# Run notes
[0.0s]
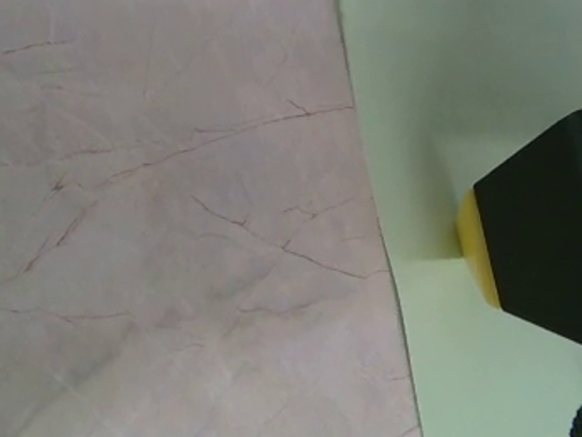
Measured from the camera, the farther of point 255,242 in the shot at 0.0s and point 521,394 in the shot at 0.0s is point 521,394 in the shot at 0.0s.
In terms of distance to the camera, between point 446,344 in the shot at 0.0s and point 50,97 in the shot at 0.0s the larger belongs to point 446,344 in the shot at 0.0s.
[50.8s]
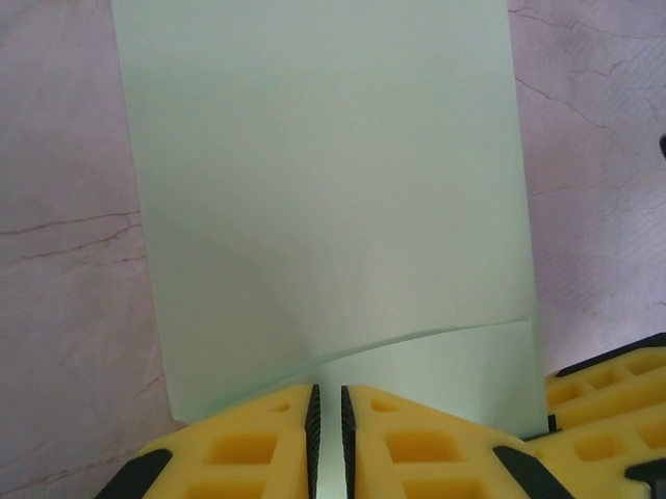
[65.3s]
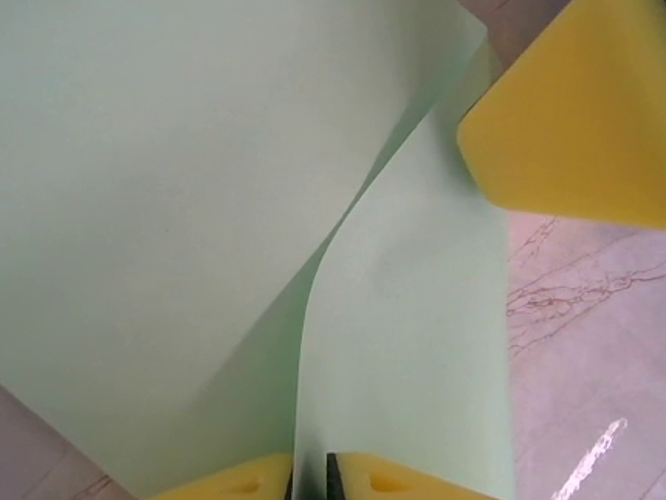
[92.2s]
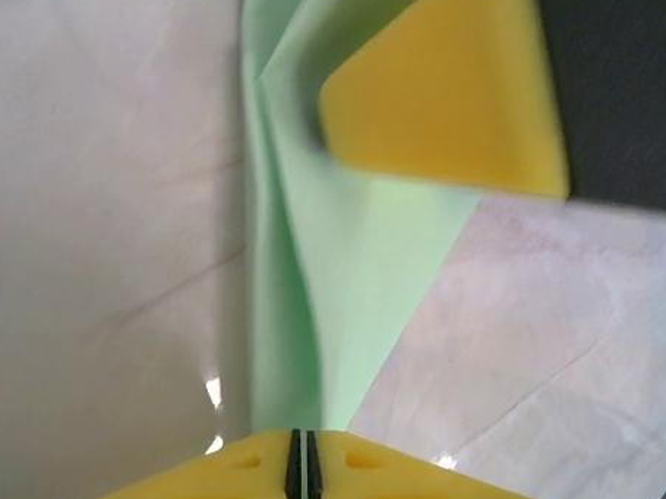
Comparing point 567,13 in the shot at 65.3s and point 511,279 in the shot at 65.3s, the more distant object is point 511,279 in the shot at 65.3s.
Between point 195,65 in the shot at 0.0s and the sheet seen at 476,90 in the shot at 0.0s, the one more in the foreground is point 195,65 in the shot at 0.0s.
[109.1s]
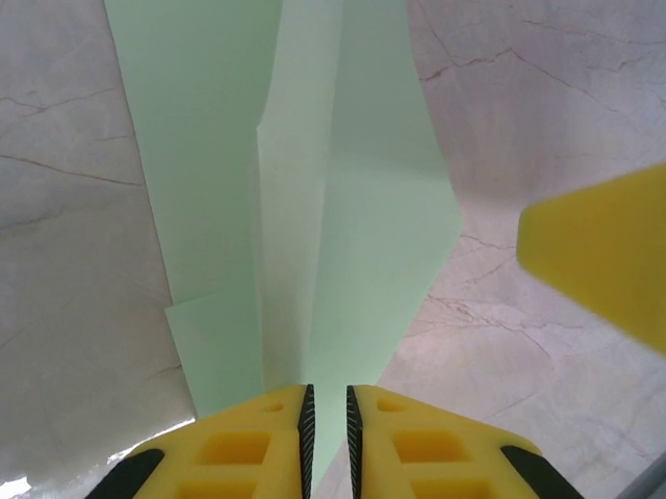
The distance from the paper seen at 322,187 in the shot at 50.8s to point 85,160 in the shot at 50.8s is 47 millimeters.
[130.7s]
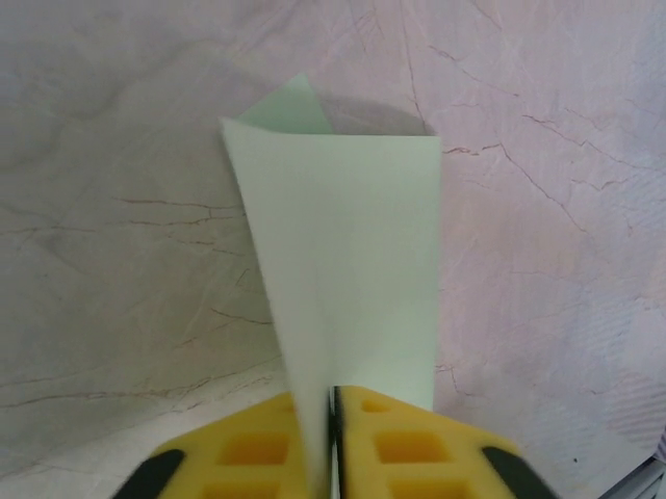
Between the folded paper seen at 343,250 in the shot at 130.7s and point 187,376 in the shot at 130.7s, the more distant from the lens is the folded paper seen at 343,250 in the shot at 130.7s.
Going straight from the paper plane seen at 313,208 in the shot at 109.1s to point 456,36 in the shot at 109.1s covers 92 millimeters.
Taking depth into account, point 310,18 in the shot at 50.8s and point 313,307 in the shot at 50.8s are 64 millimeters apart.
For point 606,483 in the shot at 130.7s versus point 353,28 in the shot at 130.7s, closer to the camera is point 353,28 in the shot at 130.7s.
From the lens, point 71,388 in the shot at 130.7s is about 83 millimeters away.
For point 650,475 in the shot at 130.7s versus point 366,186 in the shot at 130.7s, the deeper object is point 650,475 in the shot at 130.7s.
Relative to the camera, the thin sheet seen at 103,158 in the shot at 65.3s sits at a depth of 82 millimeters.
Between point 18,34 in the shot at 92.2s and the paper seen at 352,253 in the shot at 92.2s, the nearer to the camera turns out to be point 18,34 in the shot at 92.2s.
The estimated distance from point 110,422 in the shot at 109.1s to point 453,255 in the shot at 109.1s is 127 millimeters.
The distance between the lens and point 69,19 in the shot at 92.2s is 78 millimeters.
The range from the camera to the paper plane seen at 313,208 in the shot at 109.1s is 126 millimeters.
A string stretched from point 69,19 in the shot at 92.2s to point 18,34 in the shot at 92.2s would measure 8 millimeters.
